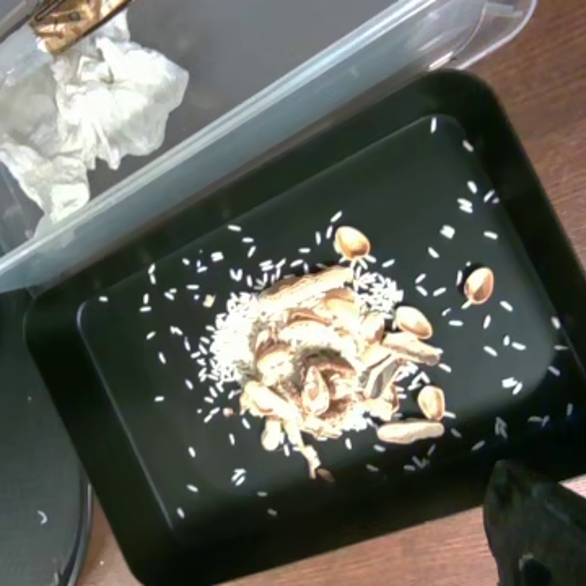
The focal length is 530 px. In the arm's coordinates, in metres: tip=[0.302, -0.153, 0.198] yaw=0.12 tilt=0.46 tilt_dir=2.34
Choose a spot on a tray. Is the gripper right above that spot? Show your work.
Tray: pixel (424, 153)
Spot straight below the gripper: (338, 334)
Gap right in the image ≈ 0.042 m
Gap up in the image ≈ 0.095 m
Image right, in the arm's axes = (cos(yaw), sin(yaw)) = (cos(0.12), sin(0.12)) = (0.993, 0.120)
Image up, in the arm's axes = (-sin(yaw), cos(yaw)) = (-0.120, 0.993)
Move = gap right * image right + gap up * image up = 0.042 * (0.993, 0.120) + 0.095 * (-0.120, 0.993) = (0.030, 0.099) m
New position = tip + move = (0.302, -0.153) + (0.030, 0.099) = (0.332, -0.054) m
Distance to move = sqrt(0.030^2 + 0.099^2) = 0.103 m
Lined up (within 0.02 m)? 0.103 >= 0.02, so no
